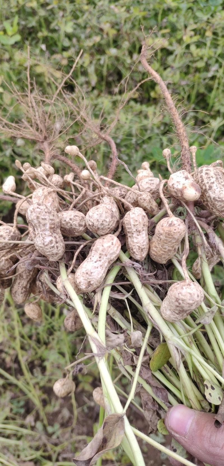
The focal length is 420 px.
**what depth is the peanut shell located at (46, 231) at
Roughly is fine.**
approximately 24 cm

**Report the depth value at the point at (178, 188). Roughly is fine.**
approximately 24 cm

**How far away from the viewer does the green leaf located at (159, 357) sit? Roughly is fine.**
approximately 25 cm

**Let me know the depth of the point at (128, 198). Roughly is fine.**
approximately 26 cm

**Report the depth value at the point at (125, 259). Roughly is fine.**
approximately 25 cm

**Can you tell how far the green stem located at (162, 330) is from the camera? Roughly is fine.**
approximately 24 cm

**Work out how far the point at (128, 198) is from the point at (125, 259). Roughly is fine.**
approximately 4 cm

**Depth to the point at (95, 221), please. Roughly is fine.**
approximately 24 cm

